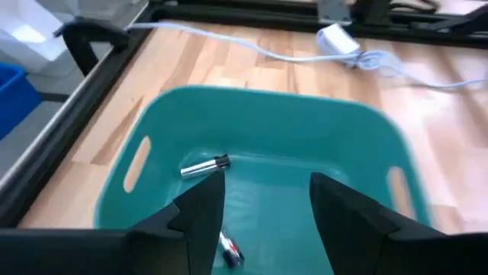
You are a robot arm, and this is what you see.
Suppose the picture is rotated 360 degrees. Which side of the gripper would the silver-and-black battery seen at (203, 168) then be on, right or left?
left
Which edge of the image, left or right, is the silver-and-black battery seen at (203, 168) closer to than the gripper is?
left
